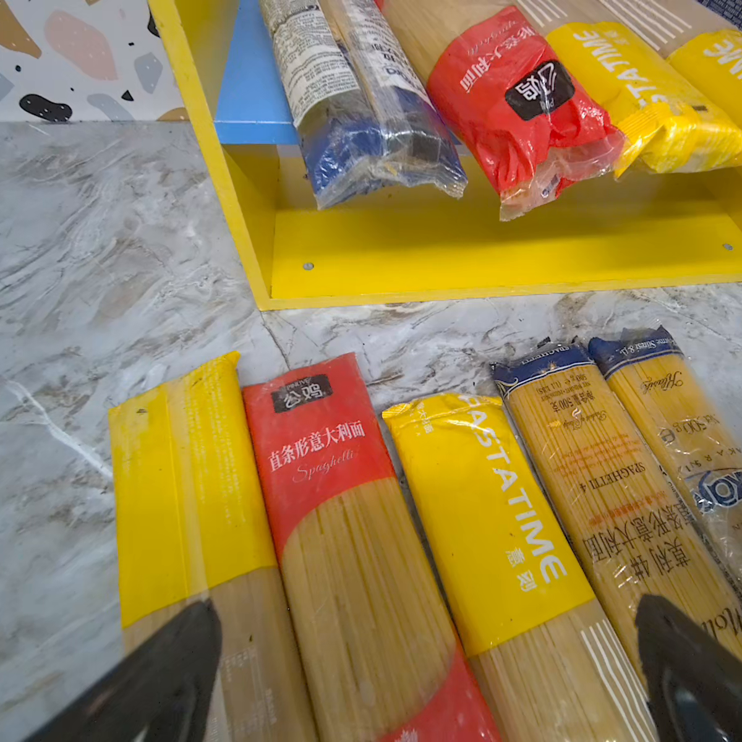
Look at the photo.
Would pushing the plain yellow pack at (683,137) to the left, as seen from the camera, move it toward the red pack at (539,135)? Yes.
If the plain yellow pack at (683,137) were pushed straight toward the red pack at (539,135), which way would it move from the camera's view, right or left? Left.
